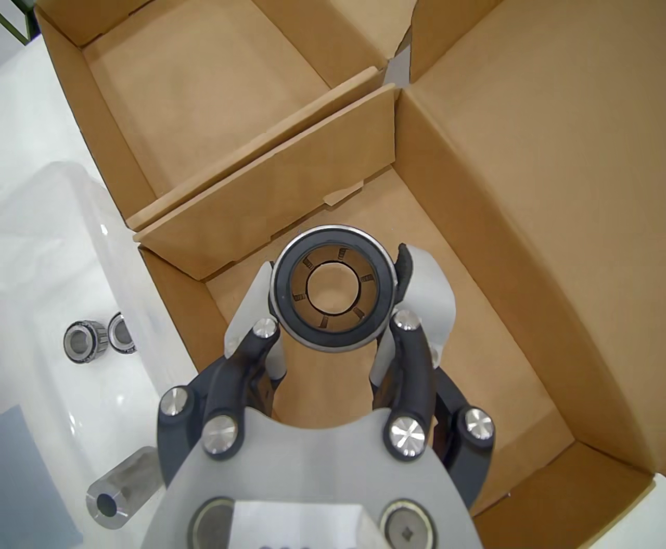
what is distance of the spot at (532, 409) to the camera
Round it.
18 cm
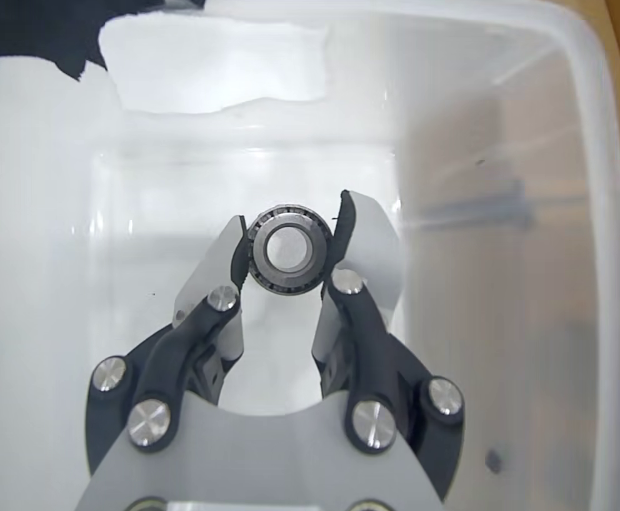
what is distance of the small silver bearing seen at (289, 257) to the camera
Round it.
12 cm
